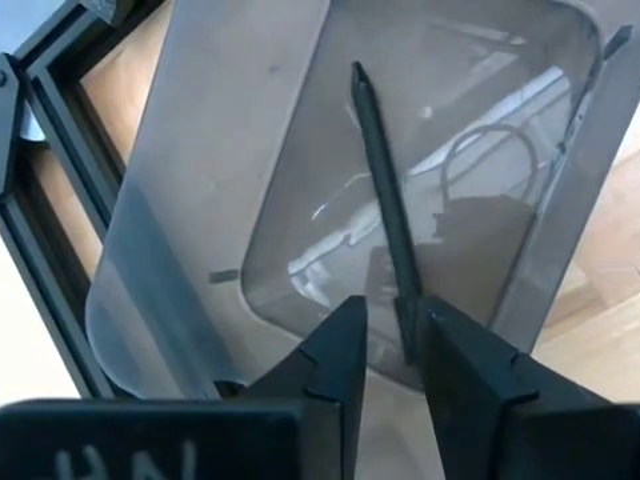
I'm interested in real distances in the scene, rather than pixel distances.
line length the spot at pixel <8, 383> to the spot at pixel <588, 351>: 31.6 centimeters
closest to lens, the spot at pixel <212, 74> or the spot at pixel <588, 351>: the spot at pixel <588, 351>
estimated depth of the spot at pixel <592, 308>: 16.8 centimeters
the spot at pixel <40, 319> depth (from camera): 26.2 centimeters
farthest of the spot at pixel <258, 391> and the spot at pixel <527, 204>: the spot at pixel <527, 204>
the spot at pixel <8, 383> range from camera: 27.1 centimeters
